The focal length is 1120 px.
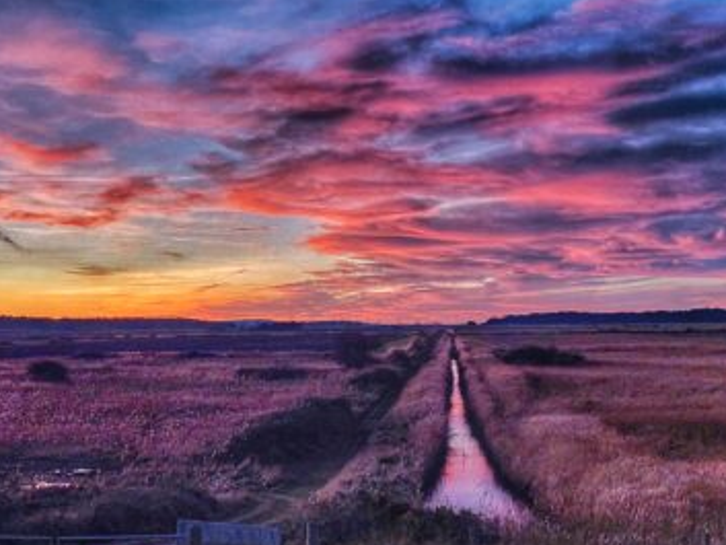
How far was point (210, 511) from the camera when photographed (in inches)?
1150

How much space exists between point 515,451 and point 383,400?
25258 millimetres

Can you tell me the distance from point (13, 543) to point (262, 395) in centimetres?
4511

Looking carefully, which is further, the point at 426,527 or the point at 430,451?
the point at 430,451

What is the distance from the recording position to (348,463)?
137 feet

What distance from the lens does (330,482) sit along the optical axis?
3649cm

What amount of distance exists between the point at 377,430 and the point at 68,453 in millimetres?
16205

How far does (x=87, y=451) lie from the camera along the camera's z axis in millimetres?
41974

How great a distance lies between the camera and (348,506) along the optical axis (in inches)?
1071

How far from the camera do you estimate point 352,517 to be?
83.9ft

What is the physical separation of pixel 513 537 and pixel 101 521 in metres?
9.62

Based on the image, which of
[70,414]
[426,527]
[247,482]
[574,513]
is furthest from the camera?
[70,414]

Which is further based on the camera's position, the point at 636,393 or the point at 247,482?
the point at 636,393

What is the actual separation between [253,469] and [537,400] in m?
33.4

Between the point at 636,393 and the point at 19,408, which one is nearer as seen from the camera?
the point at 19,408

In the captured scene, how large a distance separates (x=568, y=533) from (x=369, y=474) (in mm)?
12255

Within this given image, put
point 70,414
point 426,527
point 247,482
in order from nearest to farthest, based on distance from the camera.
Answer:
1. point 426,527
2. point 247,482
3. point 70,414

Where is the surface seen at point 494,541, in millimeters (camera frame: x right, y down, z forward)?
(2679, 5572, 23707)

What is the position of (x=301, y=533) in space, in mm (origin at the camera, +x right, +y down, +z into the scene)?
(-1403, 5927, 25429)

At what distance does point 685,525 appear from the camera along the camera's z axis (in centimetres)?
2561

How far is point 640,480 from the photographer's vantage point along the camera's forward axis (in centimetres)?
3386

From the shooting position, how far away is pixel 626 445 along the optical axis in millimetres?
44012

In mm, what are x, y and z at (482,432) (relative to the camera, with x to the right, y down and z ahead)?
(5564, 7622, 54394)
